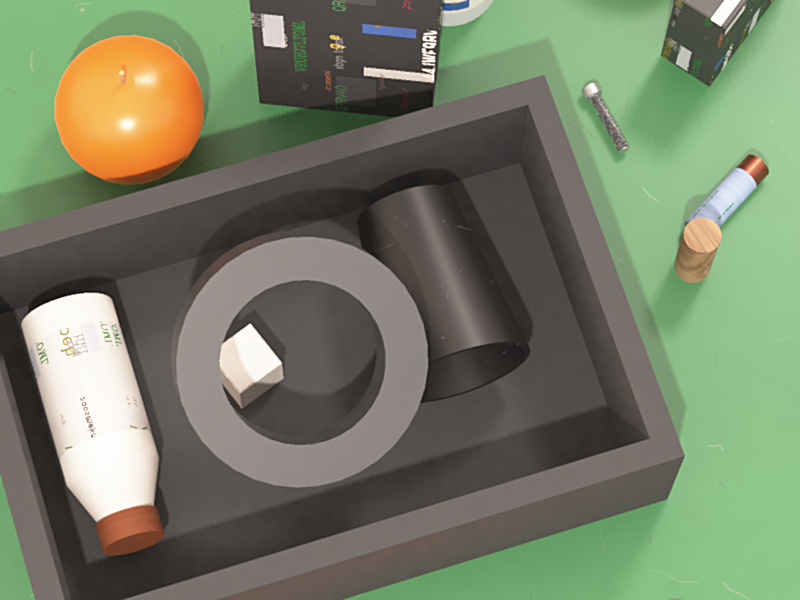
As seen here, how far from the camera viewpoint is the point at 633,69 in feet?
4.382

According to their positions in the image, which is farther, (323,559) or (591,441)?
(591,441)

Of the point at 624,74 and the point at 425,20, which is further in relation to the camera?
the point at 624,74

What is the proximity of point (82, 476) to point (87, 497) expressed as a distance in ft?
0.035

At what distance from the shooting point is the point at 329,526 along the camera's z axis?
1249 mm

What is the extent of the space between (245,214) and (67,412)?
0.131 meters

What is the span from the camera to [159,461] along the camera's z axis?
125.9 cm

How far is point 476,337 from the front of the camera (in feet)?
3.970

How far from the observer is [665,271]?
4.260 feet

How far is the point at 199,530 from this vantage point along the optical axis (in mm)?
1248

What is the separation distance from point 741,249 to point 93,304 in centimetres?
32.4

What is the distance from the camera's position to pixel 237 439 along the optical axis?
3.863ft

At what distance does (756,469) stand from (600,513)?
83 mm

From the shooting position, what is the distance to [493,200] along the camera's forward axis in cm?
130.7

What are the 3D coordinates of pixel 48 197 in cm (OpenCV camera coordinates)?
(-17.7, -5.2, 130.8)

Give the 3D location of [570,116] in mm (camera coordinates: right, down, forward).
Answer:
(87, -94, 1326)

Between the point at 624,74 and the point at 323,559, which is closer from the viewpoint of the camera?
the point at 323,559
